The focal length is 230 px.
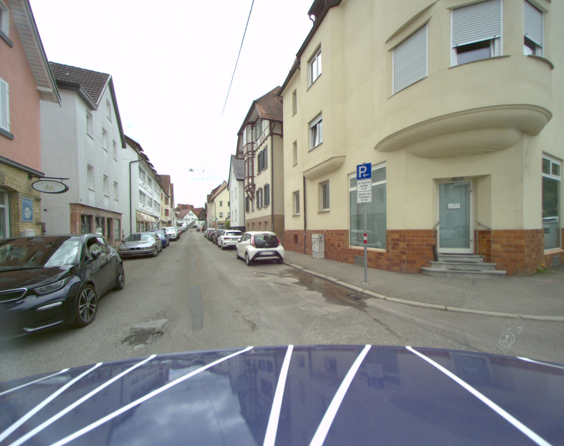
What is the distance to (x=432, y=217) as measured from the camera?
6277mm

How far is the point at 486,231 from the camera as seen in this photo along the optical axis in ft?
19.2

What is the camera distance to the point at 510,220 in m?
5.59

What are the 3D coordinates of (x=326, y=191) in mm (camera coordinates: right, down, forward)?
(2453, -1679, 12316)

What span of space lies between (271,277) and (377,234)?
405 centimetres

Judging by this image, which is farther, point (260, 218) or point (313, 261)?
point (260, 218)

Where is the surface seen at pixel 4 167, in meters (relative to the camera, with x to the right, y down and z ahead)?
(-9.09, -1.81, 7.99)

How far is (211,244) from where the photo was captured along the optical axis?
2346 centimetres

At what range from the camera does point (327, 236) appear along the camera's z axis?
33.7 feet

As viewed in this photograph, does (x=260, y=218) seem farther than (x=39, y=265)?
Yes

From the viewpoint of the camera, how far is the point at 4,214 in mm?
8445

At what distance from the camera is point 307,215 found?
12244 millimetres

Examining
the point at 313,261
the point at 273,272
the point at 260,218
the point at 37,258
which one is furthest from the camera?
the point at 260,218

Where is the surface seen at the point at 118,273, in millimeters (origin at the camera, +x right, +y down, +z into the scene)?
(-4443, 1385, 6415)

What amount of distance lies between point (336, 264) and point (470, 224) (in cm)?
479

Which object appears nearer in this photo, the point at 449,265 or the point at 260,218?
the point at 449,265

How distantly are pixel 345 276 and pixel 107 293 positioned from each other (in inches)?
259

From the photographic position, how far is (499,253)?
566cm

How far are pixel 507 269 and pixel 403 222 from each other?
2.70 metres

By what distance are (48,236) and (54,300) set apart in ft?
39.3

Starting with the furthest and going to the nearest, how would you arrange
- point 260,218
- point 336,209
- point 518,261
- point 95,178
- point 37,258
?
1. point 260,218
2. point 95,178
3. point 336,209
4. point 518,261
5. point 37,258

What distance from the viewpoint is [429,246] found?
20.3 ft

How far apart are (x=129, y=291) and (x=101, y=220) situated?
12.8 metres
